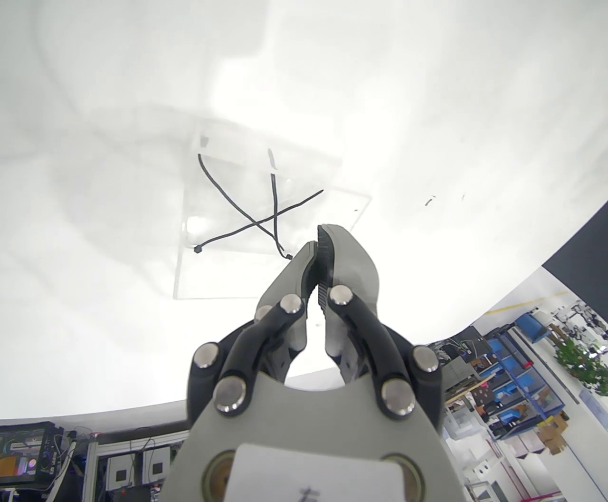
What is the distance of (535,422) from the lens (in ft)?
11.587

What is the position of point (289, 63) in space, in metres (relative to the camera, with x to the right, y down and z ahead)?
(-0.010, -0.087, 0.110)

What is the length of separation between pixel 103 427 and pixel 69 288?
330.5cm

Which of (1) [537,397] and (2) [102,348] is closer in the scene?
(2) [102,348]

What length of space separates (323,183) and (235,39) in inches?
3.72

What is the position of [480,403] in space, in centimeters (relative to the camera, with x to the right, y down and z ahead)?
(296.6, 286.8, 361.0)

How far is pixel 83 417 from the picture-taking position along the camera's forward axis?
176.8cm

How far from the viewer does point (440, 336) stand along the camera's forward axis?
59.6 cm

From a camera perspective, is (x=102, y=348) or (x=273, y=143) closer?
(x=273, y=143)

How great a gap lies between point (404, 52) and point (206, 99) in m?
0.111

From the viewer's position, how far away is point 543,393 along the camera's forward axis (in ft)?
12.560

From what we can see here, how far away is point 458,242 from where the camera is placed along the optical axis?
28.7 cm

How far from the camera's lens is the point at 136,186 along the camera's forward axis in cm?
12.4

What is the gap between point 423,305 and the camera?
15.67 inches

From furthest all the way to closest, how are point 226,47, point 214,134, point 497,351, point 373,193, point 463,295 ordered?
point 497,351
point 463,295
point 373,193
point 214,134
point 226,47

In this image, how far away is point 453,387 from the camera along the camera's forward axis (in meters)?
3.857

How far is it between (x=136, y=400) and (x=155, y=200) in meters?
0.352
